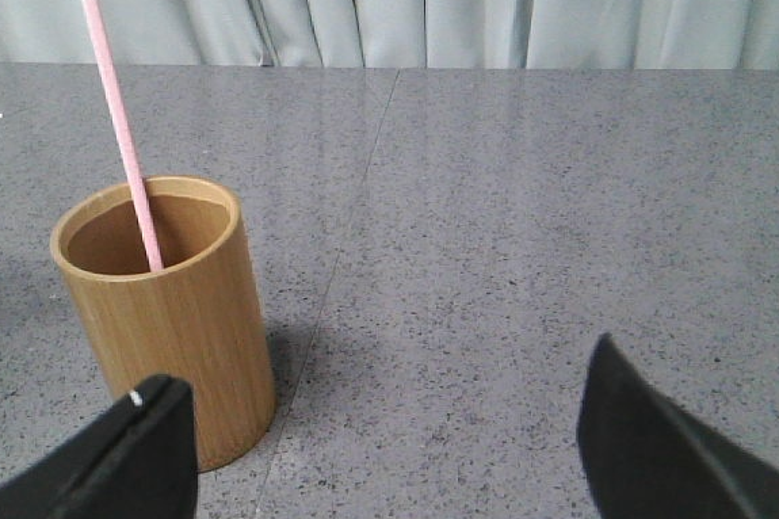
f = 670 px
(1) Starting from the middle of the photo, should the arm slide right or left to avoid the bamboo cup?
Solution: Right
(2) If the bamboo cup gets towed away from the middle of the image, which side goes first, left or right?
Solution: Left
